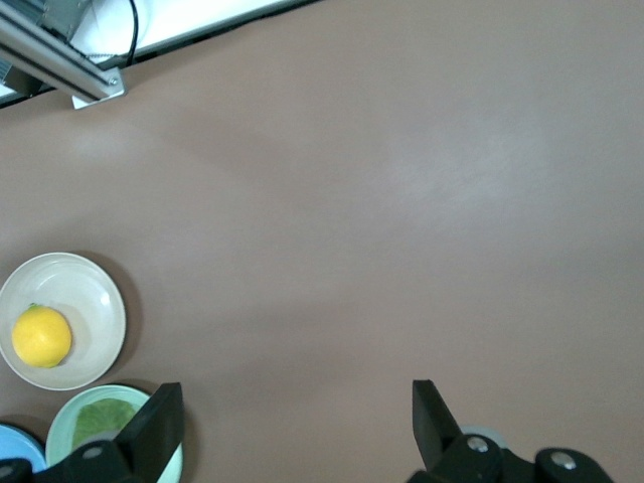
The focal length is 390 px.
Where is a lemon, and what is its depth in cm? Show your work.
Pixel: (41, 337)
Edges: (20, 315), (62, 358)
Size in pixels = √((62 − 20)² + (358 − 315)²) = 60 px
Real size ≈ 8.2 cm
Depth = focal length × real size / size in pixels = 390 × 8.2 / 60 = 53.3 cm
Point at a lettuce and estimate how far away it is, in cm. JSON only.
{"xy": [106, 419], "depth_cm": 54.0}
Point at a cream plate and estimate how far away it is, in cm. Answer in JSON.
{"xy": [91, 292], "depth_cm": 56.3}
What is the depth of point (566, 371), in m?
0.51
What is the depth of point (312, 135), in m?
0.54
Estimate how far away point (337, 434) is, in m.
0.54
